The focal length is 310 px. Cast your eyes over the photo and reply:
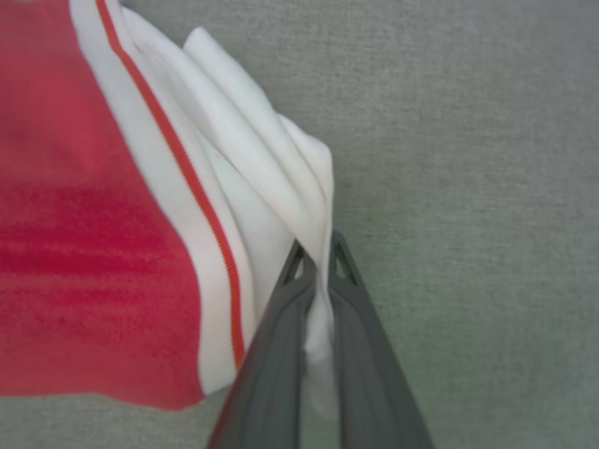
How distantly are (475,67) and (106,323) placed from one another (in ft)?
0.598

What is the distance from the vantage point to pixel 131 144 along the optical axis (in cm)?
12.1

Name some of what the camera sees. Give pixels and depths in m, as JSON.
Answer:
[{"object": "bunched white sleeve", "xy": [267, 181], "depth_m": 0.112}]

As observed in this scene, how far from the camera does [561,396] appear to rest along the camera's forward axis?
118mm

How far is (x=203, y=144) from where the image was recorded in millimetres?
119

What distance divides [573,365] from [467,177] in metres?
0.092

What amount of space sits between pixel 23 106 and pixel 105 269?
76mm

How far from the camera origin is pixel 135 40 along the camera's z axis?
0.401 ft

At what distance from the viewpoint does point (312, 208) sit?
110 mm

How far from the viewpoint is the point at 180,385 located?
11.5cm

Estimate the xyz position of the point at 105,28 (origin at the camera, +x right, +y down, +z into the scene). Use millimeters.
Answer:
(-78, -80, 123)

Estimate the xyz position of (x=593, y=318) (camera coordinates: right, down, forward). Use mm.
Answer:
(127, 41, 120)

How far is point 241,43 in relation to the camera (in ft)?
0.402

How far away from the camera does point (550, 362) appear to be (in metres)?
0.118

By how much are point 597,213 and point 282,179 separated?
0.139 meters
